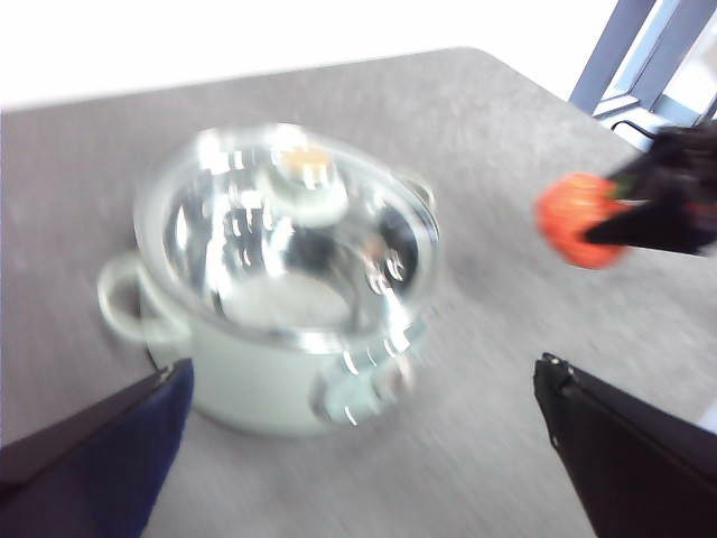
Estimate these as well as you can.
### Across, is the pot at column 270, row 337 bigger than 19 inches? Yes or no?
no

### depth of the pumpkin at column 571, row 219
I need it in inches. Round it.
17 inches from the camera.

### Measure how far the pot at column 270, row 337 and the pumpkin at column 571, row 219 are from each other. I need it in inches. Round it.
About 10 inches.

